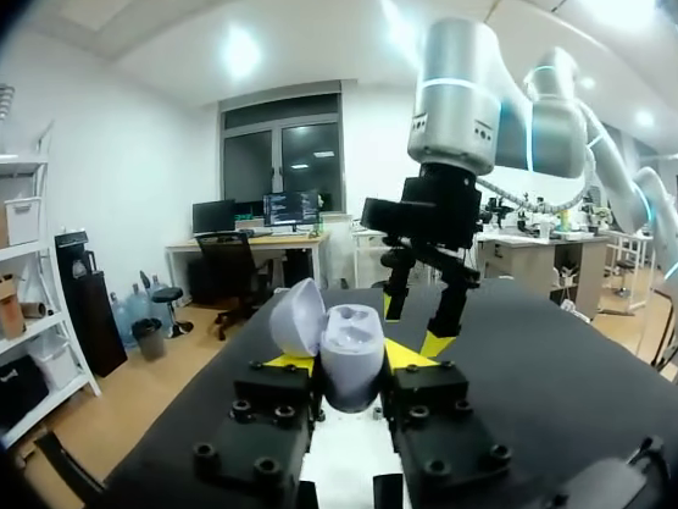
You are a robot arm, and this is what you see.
1. Tell me: point <215, 298> or point <401, 56>, which is nearer the camera?
point <401, 56>
2. Identify whichever of point <153, 288> and point <273, 103> lies farther from the camera.
point <273, 103>
3. How far away does point <199, 93> sit from the point where this was shot (meters)?
2.27 m
